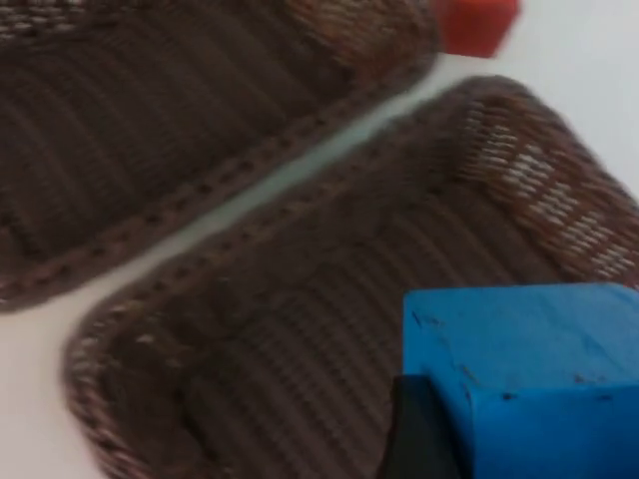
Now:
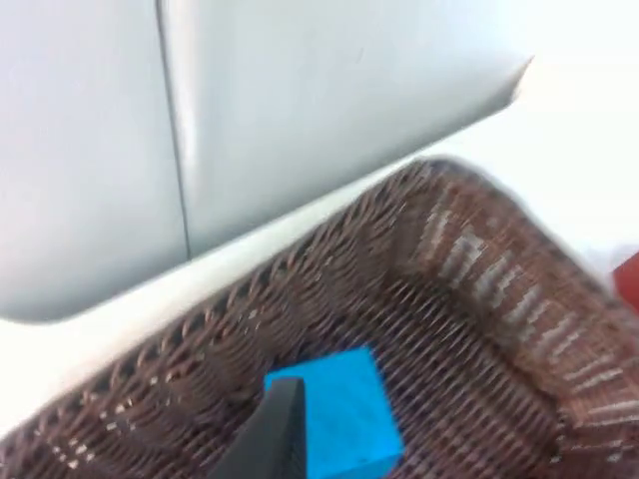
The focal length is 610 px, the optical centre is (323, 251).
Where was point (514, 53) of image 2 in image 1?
out of view
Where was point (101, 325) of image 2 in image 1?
out of view
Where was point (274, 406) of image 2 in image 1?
on the gripper
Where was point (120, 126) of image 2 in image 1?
out of view
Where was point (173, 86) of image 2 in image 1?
out of view
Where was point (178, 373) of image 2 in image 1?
out of view
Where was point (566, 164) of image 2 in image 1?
out of view
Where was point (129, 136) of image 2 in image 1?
out of view
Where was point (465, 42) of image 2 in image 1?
out of view
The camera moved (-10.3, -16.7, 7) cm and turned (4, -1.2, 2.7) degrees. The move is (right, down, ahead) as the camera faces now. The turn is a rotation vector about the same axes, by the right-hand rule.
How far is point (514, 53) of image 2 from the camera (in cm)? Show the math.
In image 1: out of view, so can't triangulate
Estimated depth ~ 44.0 cm
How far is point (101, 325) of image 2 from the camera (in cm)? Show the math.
In image 1: out of view, so can't triangulate
Estimated depth ~ 32.7 cm
